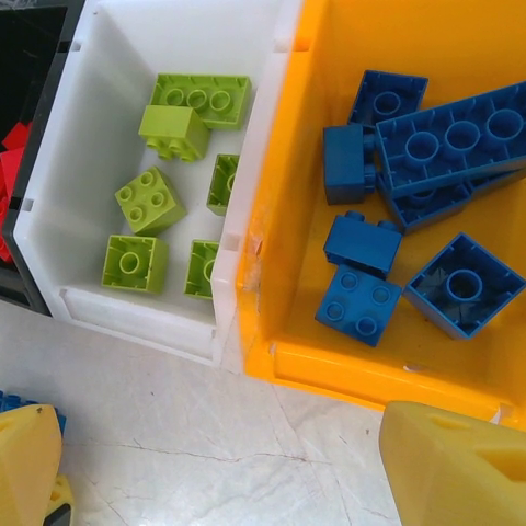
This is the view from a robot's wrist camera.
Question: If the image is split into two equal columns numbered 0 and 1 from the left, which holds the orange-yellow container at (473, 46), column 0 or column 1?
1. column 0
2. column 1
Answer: 2

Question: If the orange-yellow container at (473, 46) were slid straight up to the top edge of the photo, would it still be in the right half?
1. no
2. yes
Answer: 2

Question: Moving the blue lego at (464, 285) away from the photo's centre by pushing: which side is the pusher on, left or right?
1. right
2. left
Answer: 2

